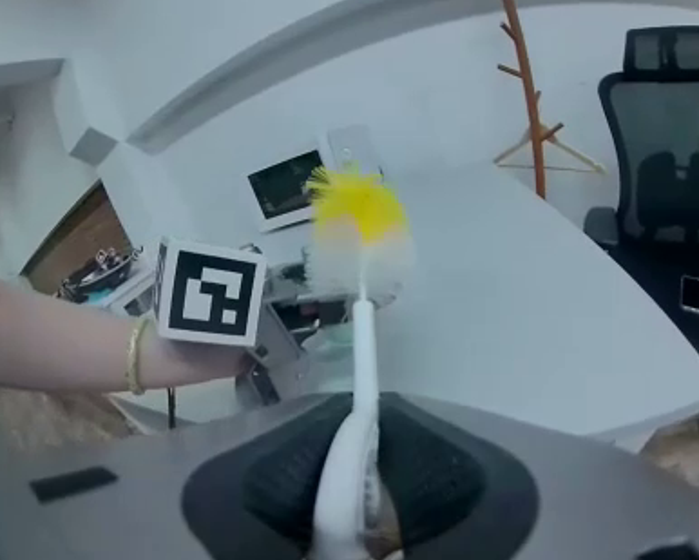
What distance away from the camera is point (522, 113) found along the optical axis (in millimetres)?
853

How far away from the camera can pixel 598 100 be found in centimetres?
72.7

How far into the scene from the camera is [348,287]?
0.15 meters

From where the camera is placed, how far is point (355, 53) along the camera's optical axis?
2.935 ft

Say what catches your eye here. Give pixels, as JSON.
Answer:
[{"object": "brush", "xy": [359, 395]}]

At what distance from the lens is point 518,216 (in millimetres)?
454

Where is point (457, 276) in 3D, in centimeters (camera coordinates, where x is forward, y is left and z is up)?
(36.5, -15.0, 0.4)

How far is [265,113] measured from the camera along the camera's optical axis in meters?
1.09

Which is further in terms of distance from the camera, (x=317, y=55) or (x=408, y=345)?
(x=317, y=55)

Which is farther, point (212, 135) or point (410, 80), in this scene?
point (212, 135)

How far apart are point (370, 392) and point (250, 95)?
4.534 feet

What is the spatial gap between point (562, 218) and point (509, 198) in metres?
0.17

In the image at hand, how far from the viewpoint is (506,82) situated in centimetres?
81.3

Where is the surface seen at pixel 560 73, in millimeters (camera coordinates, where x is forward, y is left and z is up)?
(729, -829, 805)

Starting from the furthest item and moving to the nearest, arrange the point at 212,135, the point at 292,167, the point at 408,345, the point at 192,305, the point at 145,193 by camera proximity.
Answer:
the point at 145,193
the point at 212,135
the point at 292,167
the point at 408,345
the point at 192,305

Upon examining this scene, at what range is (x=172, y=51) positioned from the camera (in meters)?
0.92

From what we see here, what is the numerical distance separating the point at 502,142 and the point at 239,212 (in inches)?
51.29

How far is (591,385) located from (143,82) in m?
1.87
